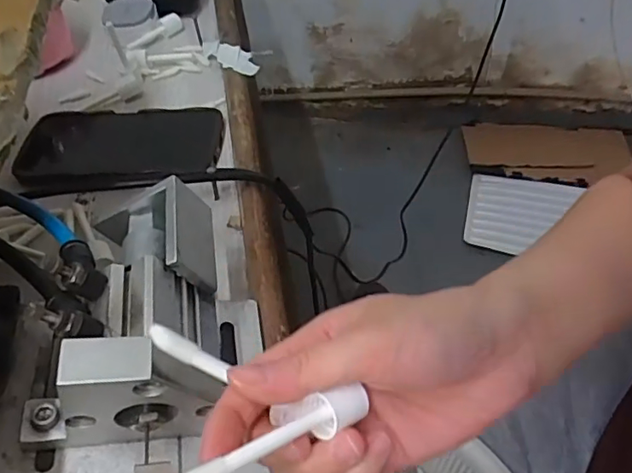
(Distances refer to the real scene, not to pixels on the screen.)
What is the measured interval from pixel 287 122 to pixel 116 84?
3.476 feet

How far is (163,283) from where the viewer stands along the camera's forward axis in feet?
0.869

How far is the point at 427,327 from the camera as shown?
0.678 feet

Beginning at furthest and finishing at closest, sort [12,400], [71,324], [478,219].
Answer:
[478,219], [12,400], [71,324]

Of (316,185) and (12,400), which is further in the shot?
(316,185)

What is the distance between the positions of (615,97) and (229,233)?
1.386 m

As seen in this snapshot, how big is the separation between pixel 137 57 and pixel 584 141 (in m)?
1.340

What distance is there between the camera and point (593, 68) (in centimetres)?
138.9

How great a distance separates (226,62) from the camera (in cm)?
52.6

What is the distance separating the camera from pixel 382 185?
1.514 m

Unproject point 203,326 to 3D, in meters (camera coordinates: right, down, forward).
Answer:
(-0.057, 0.045, 0.273)

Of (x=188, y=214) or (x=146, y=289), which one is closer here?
(x=146, y=289)

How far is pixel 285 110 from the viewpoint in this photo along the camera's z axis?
62.65 inches

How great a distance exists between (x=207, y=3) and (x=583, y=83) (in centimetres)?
116.9

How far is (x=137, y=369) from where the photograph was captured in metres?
0.223

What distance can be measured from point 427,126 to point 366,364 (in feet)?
4.753

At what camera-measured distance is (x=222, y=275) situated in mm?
375

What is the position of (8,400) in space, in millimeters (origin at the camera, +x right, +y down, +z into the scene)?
(-150, 81, 267)

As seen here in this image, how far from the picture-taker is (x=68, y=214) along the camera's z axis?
421mm

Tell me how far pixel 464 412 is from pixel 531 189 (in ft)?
4.190

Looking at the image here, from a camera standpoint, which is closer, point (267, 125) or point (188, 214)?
point (188, 214)

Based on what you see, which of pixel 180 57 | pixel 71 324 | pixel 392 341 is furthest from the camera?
pixel 180 57

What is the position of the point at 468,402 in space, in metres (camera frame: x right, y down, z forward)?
(0.062, 0.068, 0.221)
